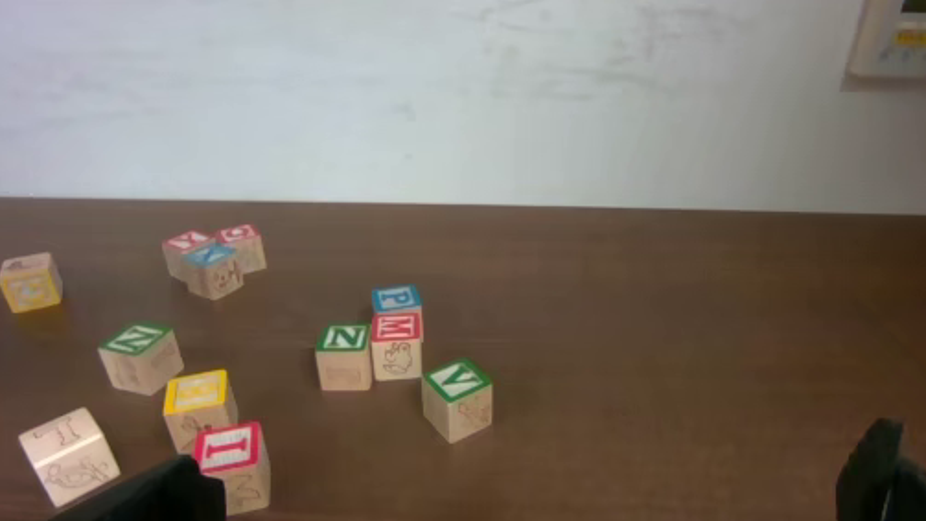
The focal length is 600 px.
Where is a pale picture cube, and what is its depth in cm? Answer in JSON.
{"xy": [138, 352], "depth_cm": 35.3}
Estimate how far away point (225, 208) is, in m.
0.613
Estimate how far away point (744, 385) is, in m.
0.384
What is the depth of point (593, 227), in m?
0.592
